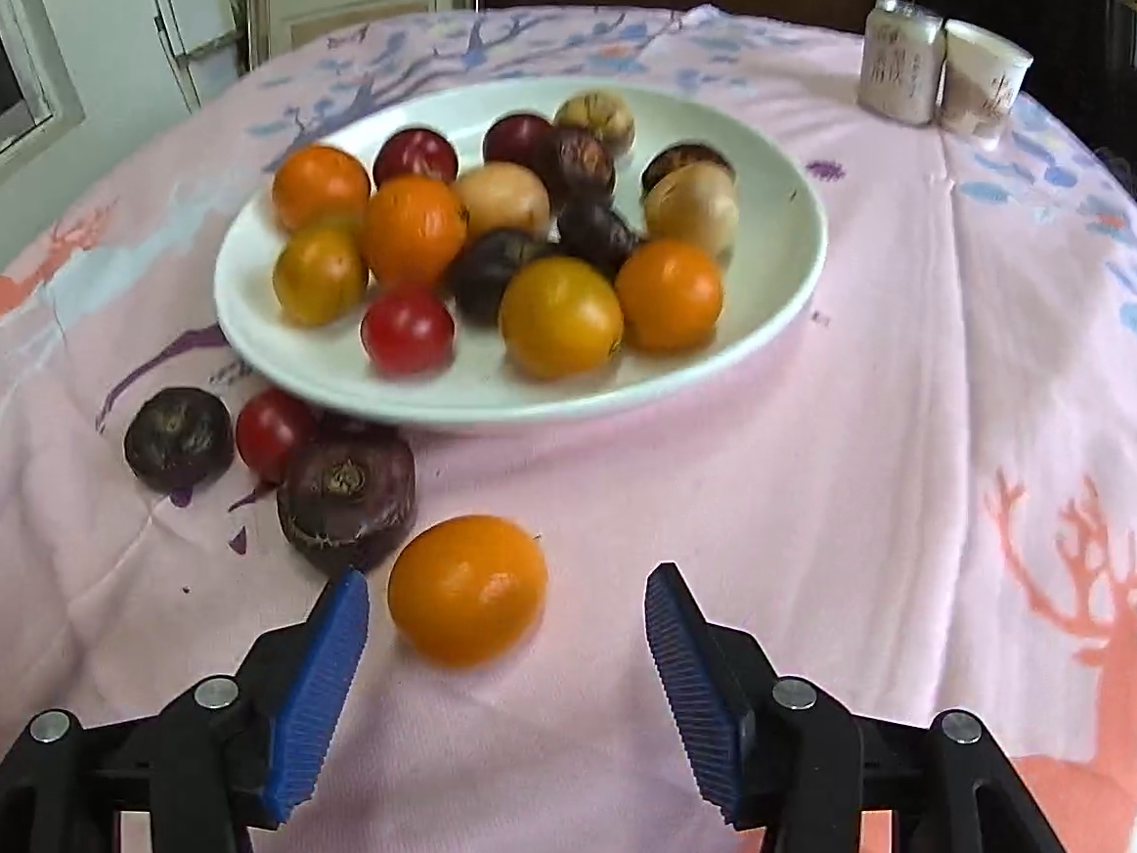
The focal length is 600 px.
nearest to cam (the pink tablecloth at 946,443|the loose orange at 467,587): The loose orange
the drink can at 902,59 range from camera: 304 mm
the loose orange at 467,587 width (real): 40 mm
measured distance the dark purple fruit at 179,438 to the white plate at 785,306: 208 mm
